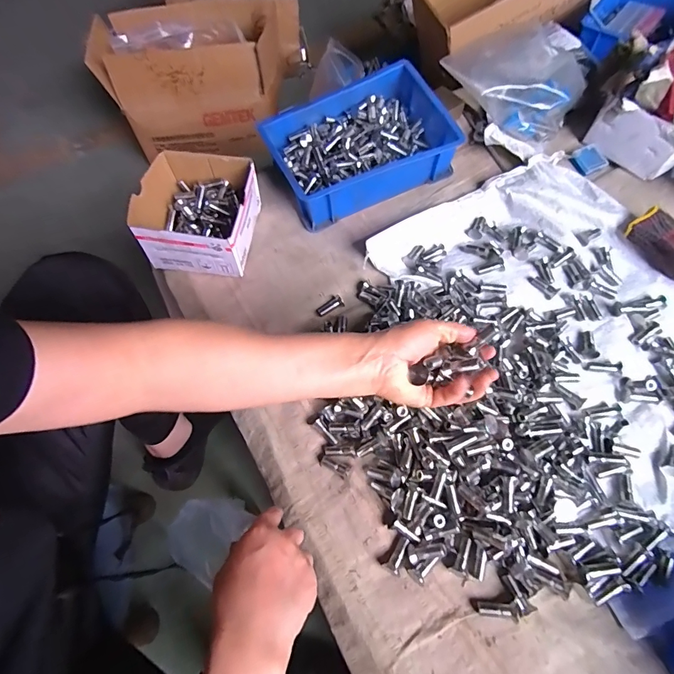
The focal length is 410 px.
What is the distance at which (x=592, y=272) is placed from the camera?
0.557 metres

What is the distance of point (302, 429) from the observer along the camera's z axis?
46.9 centimetres

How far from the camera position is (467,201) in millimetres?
619

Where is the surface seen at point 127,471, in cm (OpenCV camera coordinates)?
(-37.1, 23.9, 72.0)

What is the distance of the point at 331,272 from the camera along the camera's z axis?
1.878 ft

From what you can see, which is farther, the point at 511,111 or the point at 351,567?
the point at 511,111

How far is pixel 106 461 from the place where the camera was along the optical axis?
1.668 ft

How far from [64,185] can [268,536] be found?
4.371 ft

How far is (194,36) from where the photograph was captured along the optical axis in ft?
3.456

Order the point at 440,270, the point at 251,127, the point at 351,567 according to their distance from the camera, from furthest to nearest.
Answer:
the point at 251,127, the point at 440,270, the point at 351,567

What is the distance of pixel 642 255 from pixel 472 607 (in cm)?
51.1

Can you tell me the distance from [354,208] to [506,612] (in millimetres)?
521

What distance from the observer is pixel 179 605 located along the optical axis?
702 mm

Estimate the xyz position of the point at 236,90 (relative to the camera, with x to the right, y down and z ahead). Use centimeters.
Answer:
(-24.3, -59.6, 98.0)

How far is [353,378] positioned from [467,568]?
0.750ft

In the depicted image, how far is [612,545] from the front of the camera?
1.325ft

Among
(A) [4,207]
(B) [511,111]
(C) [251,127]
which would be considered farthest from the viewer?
(A) [4,207]

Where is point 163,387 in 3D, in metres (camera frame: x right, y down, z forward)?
(-0.133, 0.039, 0.311)

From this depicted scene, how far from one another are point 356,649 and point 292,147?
0.647 meters

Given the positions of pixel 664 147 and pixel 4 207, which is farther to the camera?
pixel 4 207

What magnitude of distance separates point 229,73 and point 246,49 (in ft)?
0.216

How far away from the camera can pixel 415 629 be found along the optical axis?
1.259ft
